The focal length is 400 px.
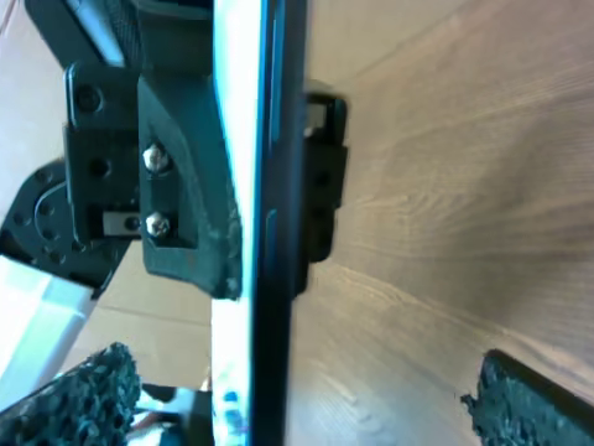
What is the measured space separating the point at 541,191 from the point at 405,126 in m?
0.266

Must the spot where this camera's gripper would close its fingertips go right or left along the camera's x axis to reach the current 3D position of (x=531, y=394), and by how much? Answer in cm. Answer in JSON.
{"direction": "right", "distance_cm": 3.8}

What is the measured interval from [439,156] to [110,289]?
2.524 ft

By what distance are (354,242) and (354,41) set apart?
1.323 ft

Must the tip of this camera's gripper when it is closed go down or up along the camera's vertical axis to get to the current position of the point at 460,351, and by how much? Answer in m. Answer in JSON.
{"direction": "down", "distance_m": 0.090}

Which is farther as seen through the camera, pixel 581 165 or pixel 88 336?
pixel 88 336

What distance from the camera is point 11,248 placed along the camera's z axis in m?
0.207

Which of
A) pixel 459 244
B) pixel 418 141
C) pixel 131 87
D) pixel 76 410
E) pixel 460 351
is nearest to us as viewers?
pixel 76 410

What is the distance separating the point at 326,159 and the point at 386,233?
1.366 feet

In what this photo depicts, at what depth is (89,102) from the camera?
12.9cm

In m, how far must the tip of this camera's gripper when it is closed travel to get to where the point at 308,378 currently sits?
0.639

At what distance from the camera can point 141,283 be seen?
93.0 cm

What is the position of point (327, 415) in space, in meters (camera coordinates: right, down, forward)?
(0.046, 0.289, 0.601)

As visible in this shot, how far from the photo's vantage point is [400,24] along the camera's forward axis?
2.082 ft

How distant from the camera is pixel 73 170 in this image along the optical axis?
0.467 feet

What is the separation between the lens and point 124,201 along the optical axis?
0.150 m

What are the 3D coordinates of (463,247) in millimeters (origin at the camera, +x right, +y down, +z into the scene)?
(174, 25, 412)

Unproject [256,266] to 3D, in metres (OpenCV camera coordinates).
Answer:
(-0.008, 0.009, 0.078)

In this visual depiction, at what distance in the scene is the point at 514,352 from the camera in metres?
0.329

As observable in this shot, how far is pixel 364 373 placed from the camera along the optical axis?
53.2 cm

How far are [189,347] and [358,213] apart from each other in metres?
0.550

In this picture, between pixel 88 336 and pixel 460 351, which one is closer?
pixel 460 351

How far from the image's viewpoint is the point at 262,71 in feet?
0.244

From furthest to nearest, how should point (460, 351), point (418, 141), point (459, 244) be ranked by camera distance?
point (418, 141)
point (459, 244)
point (460, 351)

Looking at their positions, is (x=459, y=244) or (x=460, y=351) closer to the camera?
(x=460, y=351)

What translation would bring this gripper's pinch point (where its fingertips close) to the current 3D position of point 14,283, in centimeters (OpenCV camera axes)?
(-14.8, -0.4, 11.4)

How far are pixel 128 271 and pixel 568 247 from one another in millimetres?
864
